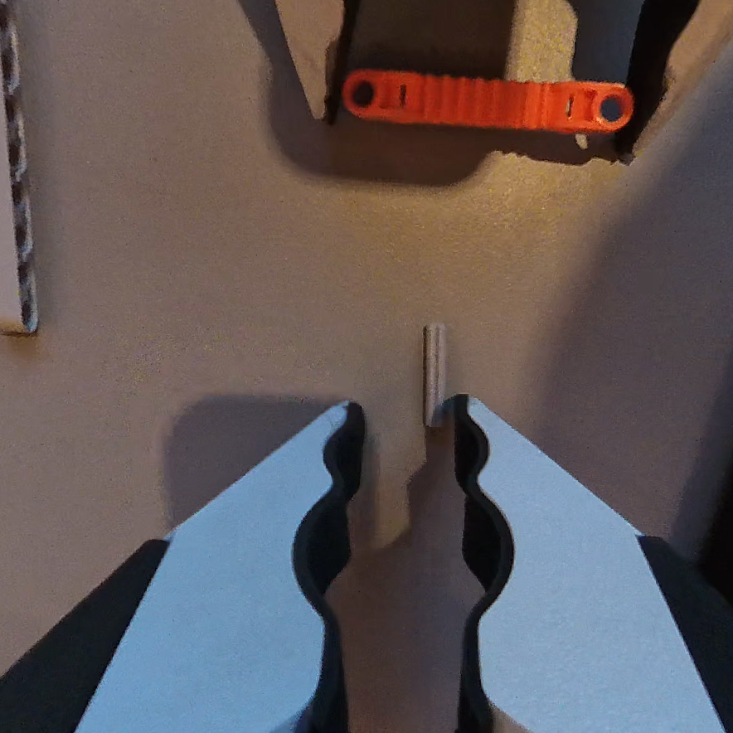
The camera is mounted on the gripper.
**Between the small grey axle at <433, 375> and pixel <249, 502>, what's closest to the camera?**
Pixel <249, 502>

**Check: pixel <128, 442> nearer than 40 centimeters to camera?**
Yes

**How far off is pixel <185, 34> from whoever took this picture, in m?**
0.151 meters

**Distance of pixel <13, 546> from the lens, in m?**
0.163 meters

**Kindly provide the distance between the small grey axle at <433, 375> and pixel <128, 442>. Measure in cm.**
7.3 centimeters

